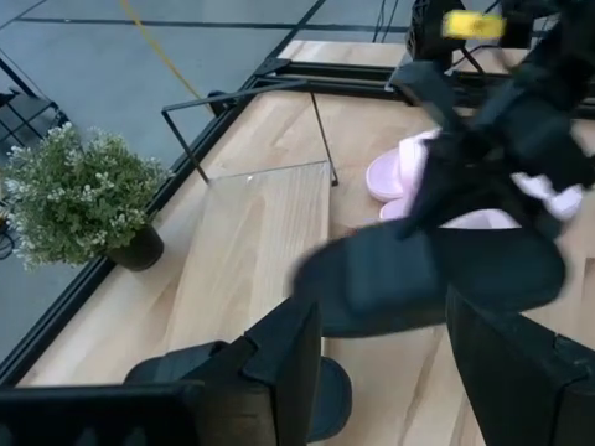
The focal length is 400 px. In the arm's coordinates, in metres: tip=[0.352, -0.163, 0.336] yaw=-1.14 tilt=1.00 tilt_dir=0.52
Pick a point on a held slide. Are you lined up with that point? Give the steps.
Held slide: pixel (429, 279)
Going straight down, the gripper lands: below the image
Error right in the image ≈ 0.027 m
Error up in the image ≈ 0.095 m
Image right, in the arm's axes = (cos(yaw), sin(yaw)) = (cos(-1.14), sin(-1.14)) = (0.418, -0.909)
Image up, in the arm's axes = (-sin(yaw), cos(yaw)) = (0.909, 0.418)
Move = error right × image right + error up × image up = 0.027 × (0.418, -0.909) + 0.095 × (0.909, 0.418) = (0.098, 0.015) m
New position = tip + move = (0.352, -0.163) + (0.098, 0.015) = (0.450, -0.148) m
Distance to move = √(0.098² + 0.015²) = 0.099 m
Lined up (within 0.02 m)? 0.099 ≥ 0.02, so no
